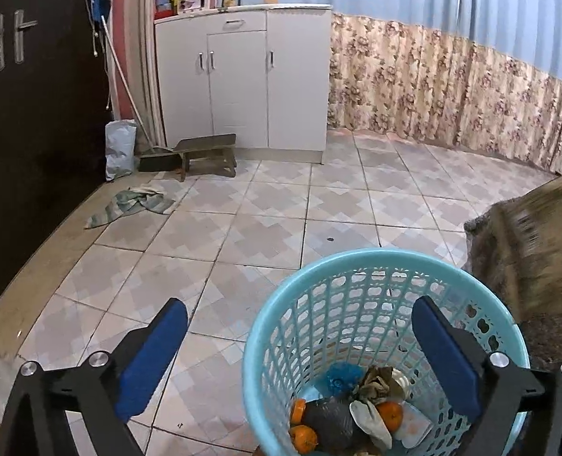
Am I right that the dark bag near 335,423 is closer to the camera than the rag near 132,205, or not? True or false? true
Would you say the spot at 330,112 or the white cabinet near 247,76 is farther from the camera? Farther: the spot at 330,112
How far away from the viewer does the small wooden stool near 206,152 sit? Roughly 150 cm from the viewpoint.
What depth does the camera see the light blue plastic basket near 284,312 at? 25 cm.
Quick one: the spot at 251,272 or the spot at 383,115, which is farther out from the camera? My answer is the spot at 383,115.
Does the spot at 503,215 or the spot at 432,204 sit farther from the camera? I'd go with the spot at 432,204.
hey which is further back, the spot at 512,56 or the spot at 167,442 The spot at 512,56 is the more distant one.
